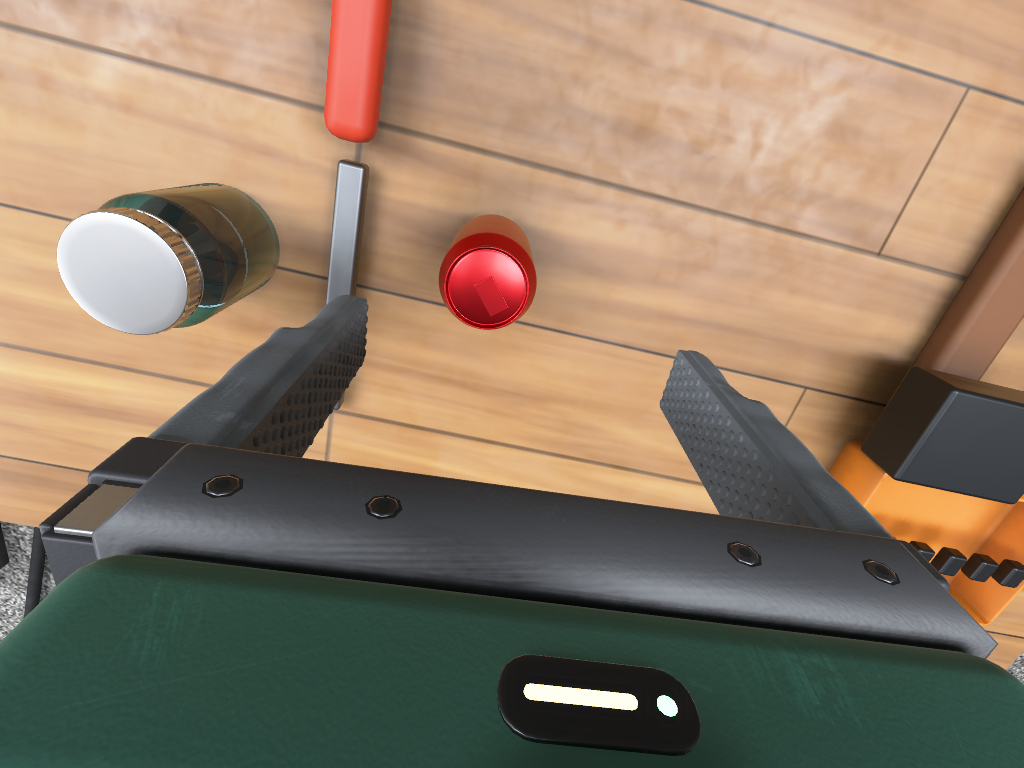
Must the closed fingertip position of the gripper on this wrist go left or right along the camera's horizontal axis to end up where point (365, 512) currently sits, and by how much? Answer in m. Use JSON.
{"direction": "left", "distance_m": 0.022}

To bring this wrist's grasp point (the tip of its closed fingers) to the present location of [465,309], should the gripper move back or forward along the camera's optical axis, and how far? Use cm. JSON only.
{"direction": "forward", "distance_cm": 15.0}

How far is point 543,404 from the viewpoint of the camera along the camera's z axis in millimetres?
499

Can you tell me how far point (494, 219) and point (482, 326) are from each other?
0.316ft

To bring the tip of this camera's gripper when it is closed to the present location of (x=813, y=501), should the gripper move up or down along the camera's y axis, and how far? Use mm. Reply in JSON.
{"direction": "down", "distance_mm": 36}

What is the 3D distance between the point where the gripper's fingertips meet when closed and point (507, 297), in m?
0.15

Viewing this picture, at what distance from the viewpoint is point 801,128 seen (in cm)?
39.7

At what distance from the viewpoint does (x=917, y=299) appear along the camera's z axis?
45.7 centimetres

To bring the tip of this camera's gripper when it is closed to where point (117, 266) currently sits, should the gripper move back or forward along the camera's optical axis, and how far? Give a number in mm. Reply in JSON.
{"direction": "forward", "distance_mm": 123}

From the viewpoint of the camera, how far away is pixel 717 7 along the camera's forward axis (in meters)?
0.36

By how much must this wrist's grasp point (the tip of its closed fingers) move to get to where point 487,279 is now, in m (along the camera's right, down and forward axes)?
(-0.019, -0.056, 0.141)

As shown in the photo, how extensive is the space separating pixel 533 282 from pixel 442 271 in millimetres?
60

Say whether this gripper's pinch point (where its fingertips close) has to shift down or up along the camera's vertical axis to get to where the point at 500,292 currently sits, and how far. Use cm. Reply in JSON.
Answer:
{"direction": "up", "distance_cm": 4.9}

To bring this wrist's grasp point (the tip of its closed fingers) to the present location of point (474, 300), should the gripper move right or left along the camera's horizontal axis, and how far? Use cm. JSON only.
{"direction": "left", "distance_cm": 2.8}

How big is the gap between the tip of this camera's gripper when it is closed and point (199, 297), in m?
0.26

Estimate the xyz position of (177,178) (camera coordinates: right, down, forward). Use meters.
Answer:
(-0.268, -0.164, 0.408)

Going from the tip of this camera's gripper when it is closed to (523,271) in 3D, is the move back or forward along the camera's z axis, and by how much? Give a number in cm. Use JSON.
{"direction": "forward", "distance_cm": 13.7}

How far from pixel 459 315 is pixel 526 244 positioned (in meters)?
0.08

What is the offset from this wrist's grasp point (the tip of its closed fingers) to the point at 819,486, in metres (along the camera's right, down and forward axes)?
(0.065, 0.033, -0.073)

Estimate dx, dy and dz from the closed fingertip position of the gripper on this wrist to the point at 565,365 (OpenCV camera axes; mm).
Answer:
(47, -7, 296)
